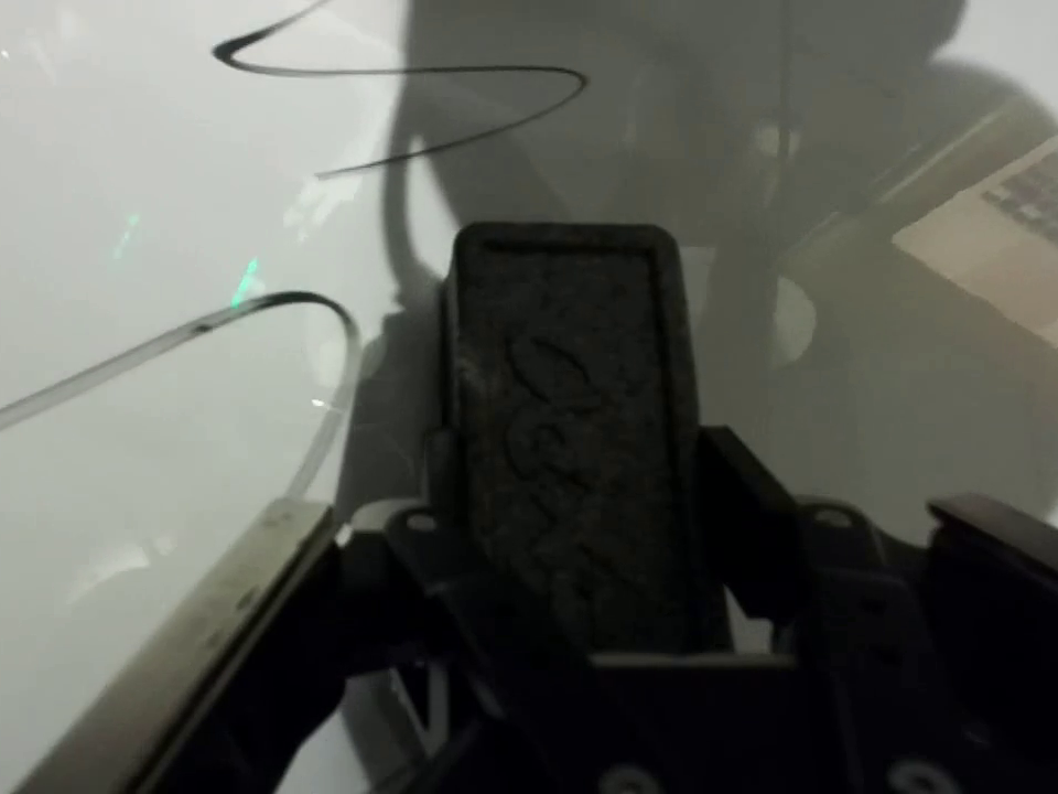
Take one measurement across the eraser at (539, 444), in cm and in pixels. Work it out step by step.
Actual size ~ 5.0 cm
Opposite edges: (445, 457), (698, 424)
Size in the image = sqrt((698 - 445)**2 + (457 - 424)**2) = 255 px
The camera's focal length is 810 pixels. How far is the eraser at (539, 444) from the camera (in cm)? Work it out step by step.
Depth = focal length * actual size / size in the image = 810 * 5.0 / 255 = 15.9 cm
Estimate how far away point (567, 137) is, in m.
0.235
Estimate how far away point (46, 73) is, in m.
0.203
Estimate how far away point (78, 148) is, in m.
0.199
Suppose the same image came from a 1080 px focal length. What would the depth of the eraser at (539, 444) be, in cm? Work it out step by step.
Depth = focal length * actual size / size in the image = 1080 * 5.0 / 255 = 21.2 cm
